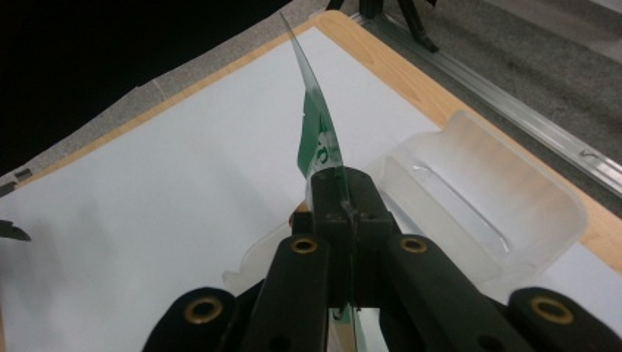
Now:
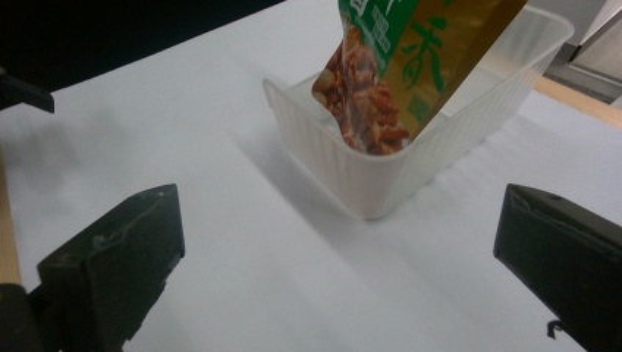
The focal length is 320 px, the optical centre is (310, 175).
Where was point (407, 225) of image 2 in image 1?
out of view
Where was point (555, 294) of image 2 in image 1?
on the gripper
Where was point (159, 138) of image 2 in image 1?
[140, 251]
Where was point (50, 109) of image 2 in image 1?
[27, 238]
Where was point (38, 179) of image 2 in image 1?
[30, 297]
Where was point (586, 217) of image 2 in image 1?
on the gripper
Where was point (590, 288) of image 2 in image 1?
on the gripper
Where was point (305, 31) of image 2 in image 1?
[295, 96]
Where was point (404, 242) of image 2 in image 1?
out of view
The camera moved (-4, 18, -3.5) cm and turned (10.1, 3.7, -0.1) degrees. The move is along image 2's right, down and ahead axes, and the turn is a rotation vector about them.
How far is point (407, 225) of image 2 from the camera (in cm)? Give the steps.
In image 1: out of view, so can't triangulate
Depth ≈ 25.9 cm
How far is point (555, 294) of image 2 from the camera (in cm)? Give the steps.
In image 1: it moves with the camera, so can't triangulate
Depth ≈ 7.0 cm
